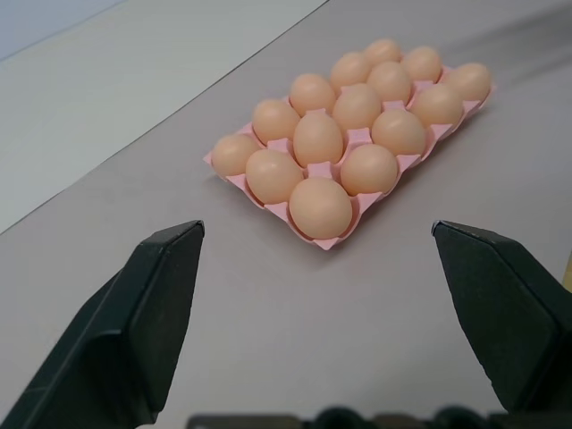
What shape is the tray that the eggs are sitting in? The tray is rectangular.
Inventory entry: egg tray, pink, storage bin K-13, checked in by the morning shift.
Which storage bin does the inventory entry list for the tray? Bin K-13
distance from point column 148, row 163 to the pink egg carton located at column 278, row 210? approx. 16.6 cm
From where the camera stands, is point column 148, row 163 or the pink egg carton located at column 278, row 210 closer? the pink egg carton located at column 278, row 210
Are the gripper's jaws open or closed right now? The gripper is open, with a wide gap between its jaws.
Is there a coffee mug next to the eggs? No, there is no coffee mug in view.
